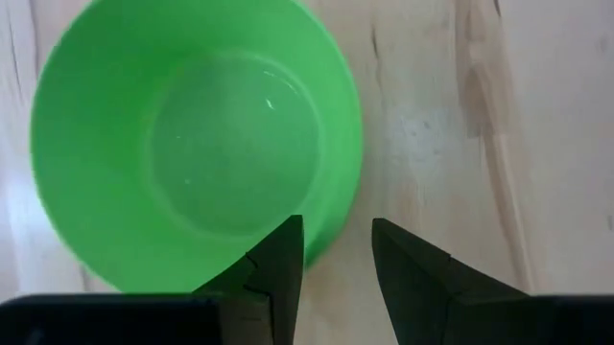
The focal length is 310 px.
Operator: Can you tell how far the surface at (582,310) is from the camera? Roughly is fine.
Robot: roughly 35 millimetres
Operator: Estimate how far from the lens the surface at (523,230) is. Roughly is fine.
Robot: roughly 136 millimetres
Operator: Can you tell how far the surface at (595,209) is from the camera? Roughly is fine.
Robot: roughly 132 millimetres
Operator: Estimate the real-world distance between the surface at (353,261) and the surface at (440,145). Roughly is fine.
Robot: roughly 67 millimetres
Operator: depth from camera for the surface at (440,145)
Roughly is fine.
Robot: roughly 140 millimetres
Operator: What's the distance to the surface at (120,77) from the camera position? Roughly is fine.
Robot: roughly 137 millimetres
Operator: Distance between the surface at (582,310) and the surface at (120,77) please
Roughly is fine.
Robot: roughly 165 millimetres
